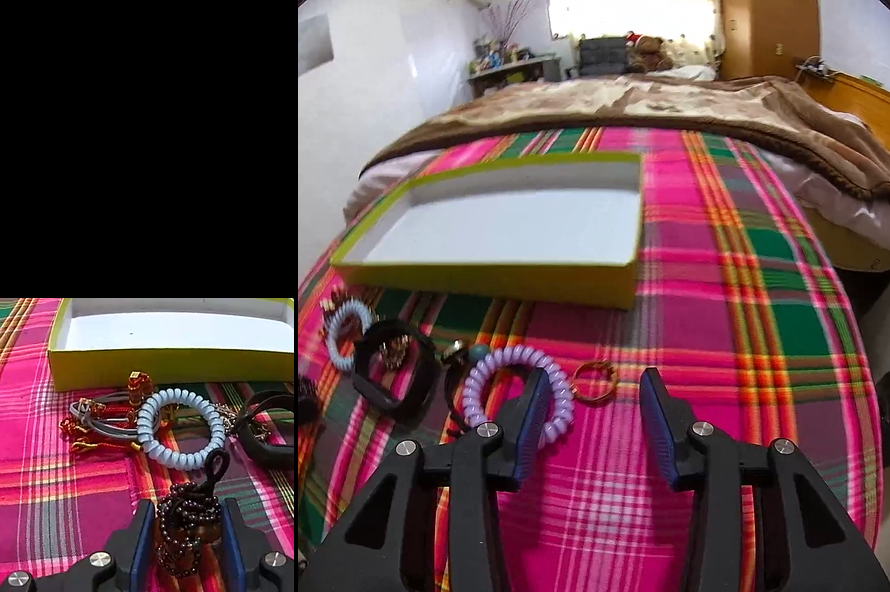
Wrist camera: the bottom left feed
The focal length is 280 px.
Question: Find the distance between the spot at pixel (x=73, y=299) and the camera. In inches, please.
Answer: 11in

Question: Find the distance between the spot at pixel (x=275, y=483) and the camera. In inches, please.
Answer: 6in

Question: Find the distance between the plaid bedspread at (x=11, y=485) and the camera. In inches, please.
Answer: 6in

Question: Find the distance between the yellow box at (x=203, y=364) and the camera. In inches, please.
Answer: 8in

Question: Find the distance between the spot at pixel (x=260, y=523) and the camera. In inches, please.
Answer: 5in

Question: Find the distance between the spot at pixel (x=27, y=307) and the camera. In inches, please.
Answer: 12in

